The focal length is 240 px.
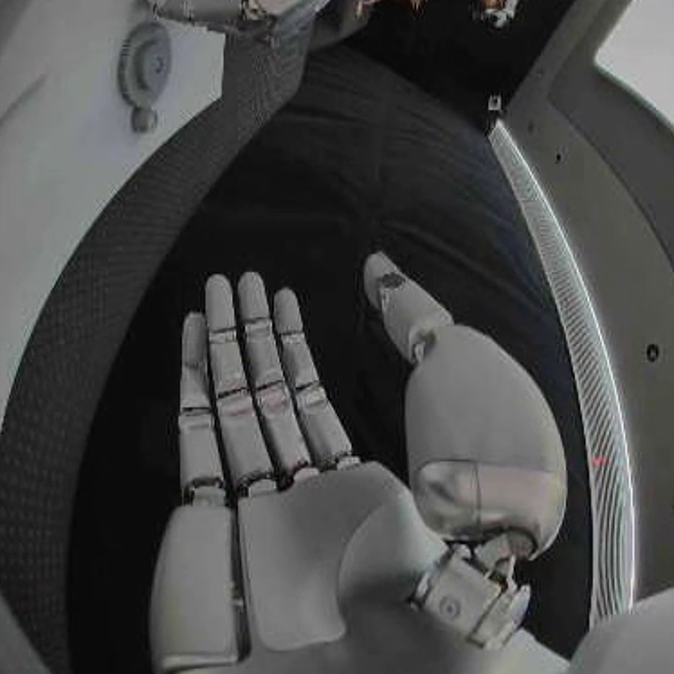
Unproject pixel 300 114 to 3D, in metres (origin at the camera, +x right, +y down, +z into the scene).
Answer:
(-0.227, -0.985, 1.129)

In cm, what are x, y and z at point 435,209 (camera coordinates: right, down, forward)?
(51.1, -53.7, 114.2)

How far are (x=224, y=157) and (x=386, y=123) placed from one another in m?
1.387

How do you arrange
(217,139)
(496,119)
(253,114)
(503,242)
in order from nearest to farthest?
(217,139) → (253,114) → (503,242) → (496,119)

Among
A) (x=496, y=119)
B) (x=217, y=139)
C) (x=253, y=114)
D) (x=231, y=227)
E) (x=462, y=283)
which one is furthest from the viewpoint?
(x=496, y=119)

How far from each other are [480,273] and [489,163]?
1247mm

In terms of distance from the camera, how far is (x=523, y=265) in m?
1.260

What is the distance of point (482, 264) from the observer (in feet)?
3.674

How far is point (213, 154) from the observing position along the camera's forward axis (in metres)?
0.319

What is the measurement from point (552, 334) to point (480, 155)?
53.03 inches

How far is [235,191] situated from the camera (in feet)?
2.811

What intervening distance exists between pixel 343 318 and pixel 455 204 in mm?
972

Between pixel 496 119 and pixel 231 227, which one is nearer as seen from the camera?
pixel 231 227

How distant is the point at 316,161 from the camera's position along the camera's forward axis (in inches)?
40.25

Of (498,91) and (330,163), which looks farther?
(498,91)

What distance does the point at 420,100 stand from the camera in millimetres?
1658

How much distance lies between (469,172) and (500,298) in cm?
88.4

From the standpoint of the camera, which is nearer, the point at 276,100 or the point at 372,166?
the point at 276,100

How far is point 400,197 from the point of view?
1.093 metres

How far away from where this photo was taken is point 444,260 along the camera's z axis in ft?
3.395

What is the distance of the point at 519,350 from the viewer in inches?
39.36

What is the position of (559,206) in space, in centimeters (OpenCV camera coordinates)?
(157.8, -74.6, 117.3)

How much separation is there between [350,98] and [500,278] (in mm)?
1332
